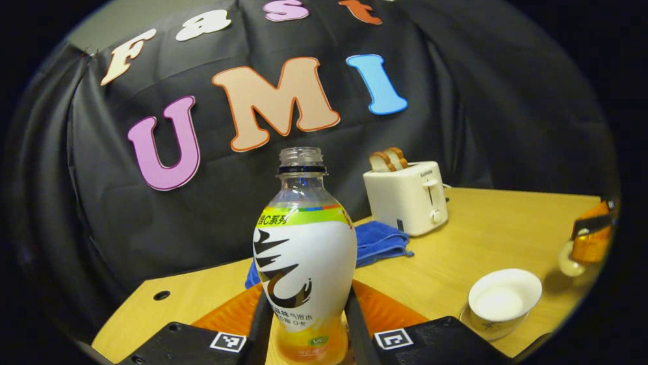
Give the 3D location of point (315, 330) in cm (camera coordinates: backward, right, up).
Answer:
(-9.7, -0.3, -10.3)

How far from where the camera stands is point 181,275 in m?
0.44

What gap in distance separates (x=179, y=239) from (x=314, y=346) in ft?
1.92

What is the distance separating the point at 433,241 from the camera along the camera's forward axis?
14.53 inches

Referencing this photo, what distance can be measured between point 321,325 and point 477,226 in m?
0.43

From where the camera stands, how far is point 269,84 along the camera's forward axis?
1.861ft

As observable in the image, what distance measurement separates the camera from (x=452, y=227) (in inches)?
15.73

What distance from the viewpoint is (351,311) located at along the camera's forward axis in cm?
9.4

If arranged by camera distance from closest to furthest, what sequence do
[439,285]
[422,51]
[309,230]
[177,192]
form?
[309,230] < [439,285] < [177,192] < [422,51]

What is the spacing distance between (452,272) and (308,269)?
0.942 feet

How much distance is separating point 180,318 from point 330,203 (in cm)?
40.5

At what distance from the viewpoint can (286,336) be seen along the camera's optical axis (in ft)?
0.33

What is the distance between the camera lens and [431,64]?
69.2 cm

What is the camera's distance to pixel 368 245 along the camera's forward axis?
1.277ft

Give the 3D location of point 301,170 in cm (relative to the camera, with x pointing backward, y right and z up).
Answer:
(-10.9, -1.2, 0.7)

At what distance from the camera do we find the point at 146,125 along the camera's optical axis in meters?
0.46

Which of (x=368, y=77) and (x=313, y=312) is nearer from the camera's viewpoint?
(x=313, y=312)

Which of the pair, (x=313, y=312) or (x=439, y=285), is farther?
(x=439, y=285)

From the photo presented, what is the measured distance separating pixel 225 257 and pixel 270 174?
32.5 centimetres

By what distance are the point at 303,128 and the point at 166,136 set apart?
1.416 feet

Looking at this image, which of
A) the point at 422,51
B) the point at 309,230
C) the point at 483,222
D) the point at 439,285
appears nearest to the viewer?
the point at 309,230

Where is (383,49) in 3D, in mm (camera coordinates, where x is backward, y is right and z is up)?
(-695, 270, 645)

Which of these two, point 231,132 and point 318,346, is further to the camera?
point 231,132
